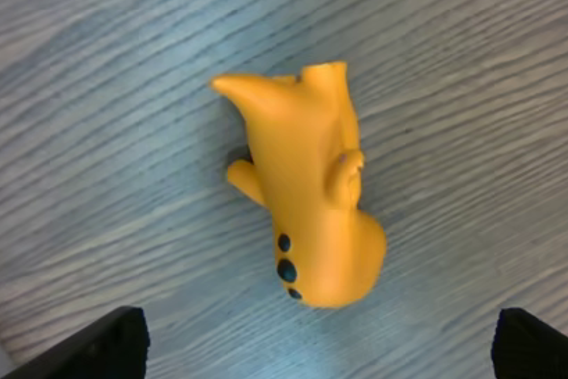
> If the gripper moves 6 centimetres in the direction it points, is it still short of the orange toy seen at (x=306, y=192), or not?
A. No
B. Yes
B
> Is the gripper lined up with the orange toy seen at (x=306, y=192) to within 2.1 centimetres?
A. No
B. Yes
A
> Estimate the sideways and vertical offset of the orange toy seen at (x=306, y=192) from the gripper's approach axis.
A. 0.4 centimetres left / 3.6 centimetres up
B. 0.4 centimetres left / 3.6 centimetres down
B
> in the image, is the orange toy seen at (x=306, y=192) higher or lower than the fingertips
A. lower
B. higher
B
